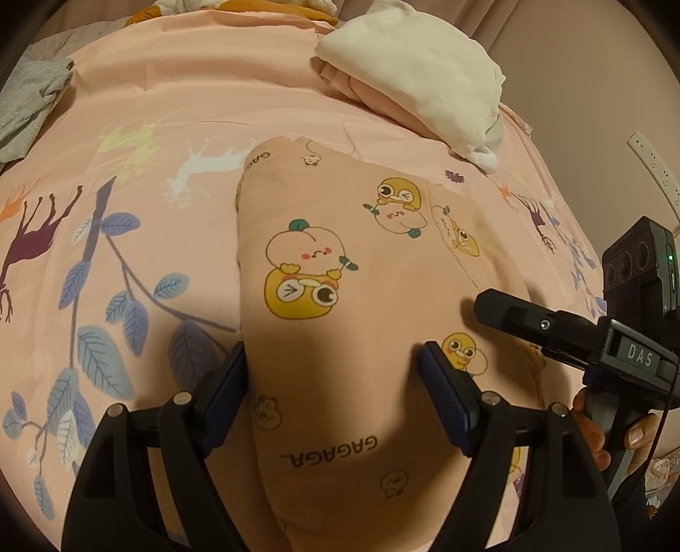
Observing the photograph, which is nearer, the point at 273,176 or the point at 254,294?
the point at 254,294

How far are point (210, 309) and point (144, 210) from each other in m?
0.084

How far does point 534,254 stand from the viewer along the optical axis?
0.826 ft

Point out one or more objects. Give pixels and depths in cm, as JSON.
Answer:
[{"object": "folded peach cloth", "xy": [361, 306], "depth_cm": 11.5}, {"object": "folded peach garment", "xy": [340, 306], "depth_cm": 11.1}, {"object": "pink printed bedsheet", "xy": [179, 106], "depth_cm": 19.0}]

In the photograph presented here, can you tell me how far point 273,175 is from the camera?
0.137 m

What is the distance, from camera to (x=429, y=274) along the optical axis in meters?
0.140

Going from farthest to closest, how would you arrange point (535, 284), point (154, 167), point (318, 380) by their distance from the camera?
point (535, 284)
point (154, 167)
point (318, 380)

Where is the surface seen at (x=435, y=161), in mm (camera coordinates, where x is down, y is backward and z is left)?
(-134, -268, -110)

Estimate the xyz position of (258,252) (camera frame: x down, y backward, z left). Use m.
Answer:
(-0.011, -0.118, 0.039)

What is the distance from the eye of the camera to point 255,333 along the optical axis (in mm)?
102

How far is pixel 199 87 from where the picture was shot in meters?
0.220

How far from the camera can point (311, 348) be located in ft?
0.325

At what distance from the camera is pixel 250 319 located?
10.6 cm

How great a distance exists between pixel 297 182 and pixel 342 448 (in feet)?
0.432

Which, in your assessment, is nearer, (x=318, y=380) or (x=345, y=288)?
(x=318, y=380)

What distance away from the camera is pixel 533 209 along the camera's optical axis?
33.2cm

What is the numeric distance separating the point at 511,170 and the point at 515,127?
0.191 meters

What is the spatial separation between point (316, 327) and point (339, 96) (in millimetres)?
329
